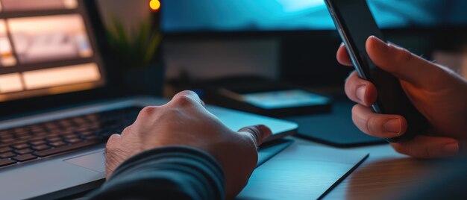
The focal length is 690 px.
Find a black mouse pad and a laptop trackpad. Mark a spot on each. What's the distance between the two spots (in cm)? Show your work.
Black mouse pad: pixel (333, 127), depth ≈ 100.8 cm
Laptop trackpad: pixel (90, 161), depth ≈ 79.3 cm
Offset in the image plane ≈ 31.3 cm
Depth offset = 100.8 − 79.3 = 21.5 cm
Distance = √(offset in the image plane² + depth offset²) = √(31.3² + 21.5²) = 38.0 cm
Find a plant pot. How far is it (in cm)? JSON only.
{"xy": [145, 80], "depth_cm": 117.9}
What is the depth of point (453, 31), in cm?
141.6
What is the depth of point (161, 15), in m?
1.24
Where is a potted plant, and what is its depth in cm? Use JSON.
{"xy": [137, 57], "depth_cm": 121.4}
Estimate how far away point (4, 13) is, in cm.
103.6
